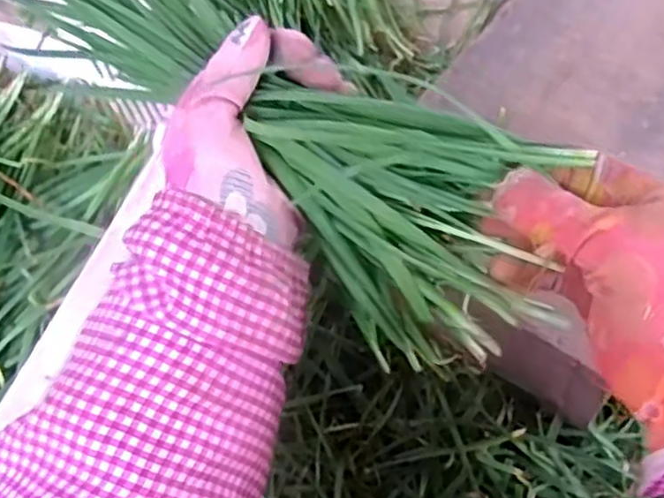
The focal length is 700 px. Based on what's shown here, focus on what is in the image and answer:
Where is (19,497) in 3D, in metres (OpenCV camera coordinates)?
(-0.131, 0.105, 0.297)

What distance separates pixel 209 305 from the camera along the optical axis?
0.296m

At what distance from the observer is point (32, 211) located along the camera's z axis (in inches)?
23.46

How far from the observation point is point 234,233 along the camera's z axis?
30.6cm

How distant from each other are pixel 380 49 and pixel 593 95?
357mm

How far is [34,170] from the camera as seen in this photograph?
1.999 ft

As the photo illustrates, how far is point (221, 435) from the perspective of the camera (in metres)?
0.306

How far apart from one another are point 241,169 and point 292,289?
59 mm

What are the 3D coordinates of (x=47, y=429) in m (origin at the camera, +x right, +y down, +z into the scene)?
(-0.121, 0.078, 0.305)

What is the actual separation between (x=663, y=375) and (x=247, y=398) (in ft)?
0.581

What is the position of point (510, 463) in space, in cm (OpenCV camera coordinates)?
(15.9, 19.0, 59.3)

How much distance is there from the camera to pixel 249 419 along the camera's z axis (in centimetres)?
31.7

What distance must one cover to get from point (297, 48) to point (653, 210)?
18.4cm

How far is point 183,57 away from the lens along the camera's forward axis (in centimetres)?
34.8

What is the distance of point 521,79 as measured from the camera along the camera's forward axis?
64.1 cm

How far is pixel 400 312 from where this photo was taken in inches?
14.74

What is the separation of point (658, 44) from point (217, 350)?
542mm

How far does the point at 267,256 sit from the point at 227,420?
2.94 inches
